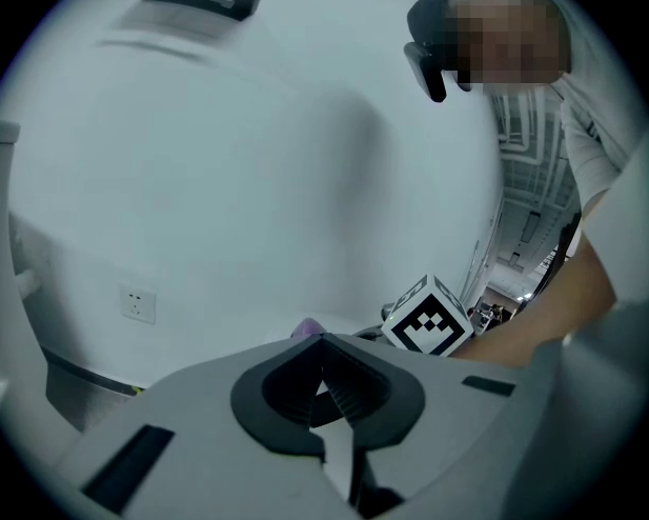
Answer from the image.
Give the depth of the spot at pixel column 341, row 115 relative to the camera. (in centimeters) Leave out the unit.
26.1
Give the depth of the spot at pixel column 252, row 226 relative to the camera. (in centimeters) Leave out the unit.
27.3
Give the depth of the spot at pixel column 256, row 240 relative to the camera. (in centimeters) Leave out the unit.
28.5
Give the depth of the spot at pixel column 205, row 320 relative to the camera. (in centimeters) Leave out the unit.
28.3
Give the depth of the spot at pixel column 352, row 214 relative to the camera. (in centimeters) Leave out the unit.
37.1
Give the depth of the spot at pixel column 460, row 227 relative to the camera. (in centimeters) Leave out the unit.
74.6
